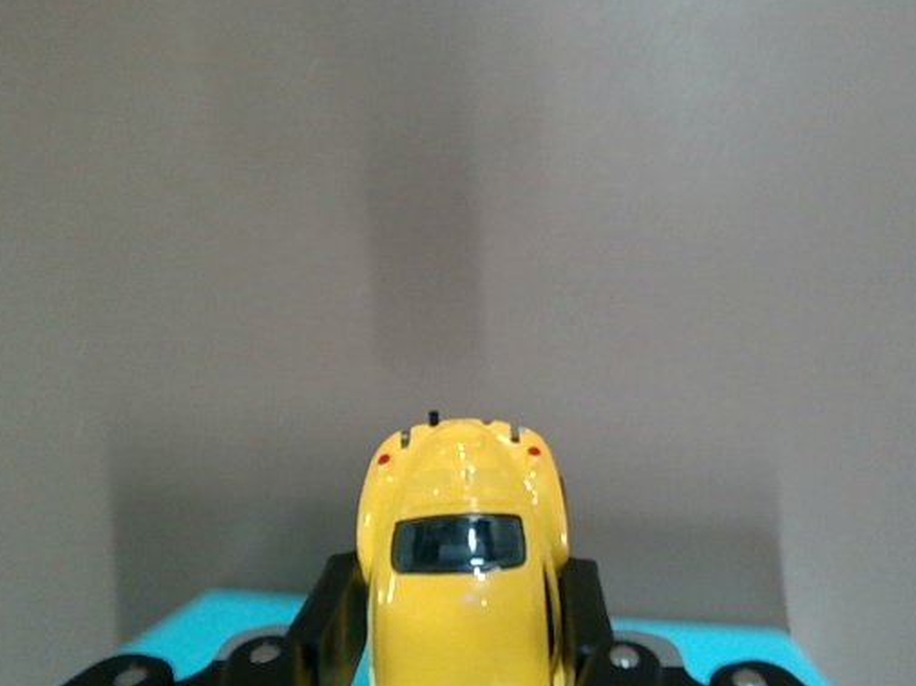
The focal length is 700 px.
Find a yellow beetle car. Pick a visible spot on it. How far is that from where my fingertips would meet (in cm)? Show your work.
Where the fingertips would meet: pixel (466, 598), depth ≈ 16.4 cm
Yellow beetle car: pixel (462, 529), depth ≈ 14.3 cm
Ahead = object depth − fingertip depth = 14.3 − 16.4 = -2.1 cm
Right of the fingertips ≈ 0.1 cm
Down from the fingertips ≈ -2.2 cm
Distance = √(ahead² + right² + down²) = √((-2.1)² + 0.1² + (-2.2)²) = 3.0 cm
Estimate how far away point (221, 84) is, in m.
0.330
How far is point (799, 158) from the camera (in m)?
0.317
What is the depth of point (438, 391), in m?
0.339
